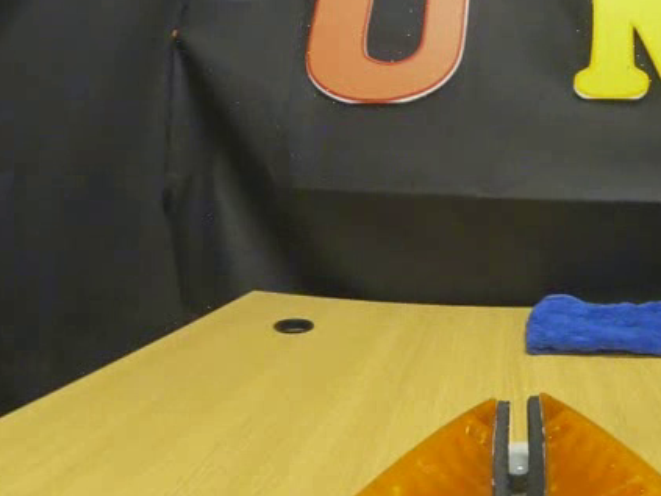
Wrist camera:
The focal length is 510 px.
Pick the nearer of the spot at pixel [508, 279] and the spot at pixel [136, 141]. the spot at pixel [508, 279]
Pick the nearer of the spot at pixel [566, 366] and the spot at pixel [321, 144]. the spot at pixel [566, 366]
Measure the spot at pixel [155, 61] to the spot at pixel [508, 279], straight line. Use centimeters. 74.8 cm
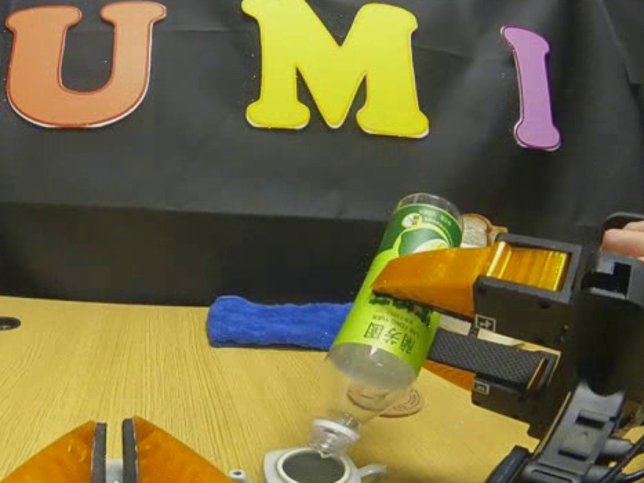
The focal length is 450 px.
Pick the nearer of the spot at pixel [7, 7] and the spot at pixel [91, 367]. the spot at pixel [91, 367]
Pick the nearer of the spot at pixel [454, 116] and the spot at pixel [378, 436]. the spot at pixel [378, 436]
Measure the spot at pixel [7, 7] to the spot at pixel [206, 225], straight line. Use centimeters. 62.7 cm
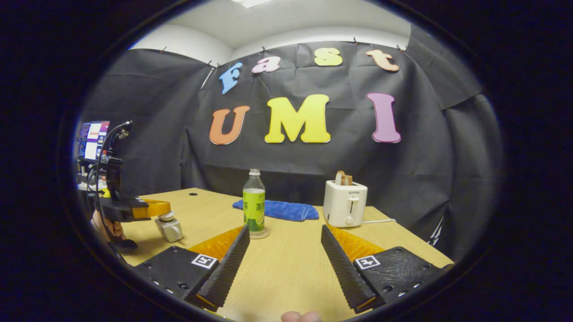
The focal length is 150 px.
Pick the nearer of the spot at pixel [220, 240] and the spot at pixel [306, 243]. the spot at pixel [220, 240]
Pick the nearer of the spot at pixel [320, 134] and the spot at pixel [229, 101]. the spot at pixel [320, 134]
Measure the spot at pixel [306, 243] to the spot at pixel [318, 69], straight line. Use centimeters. 96.6 cm
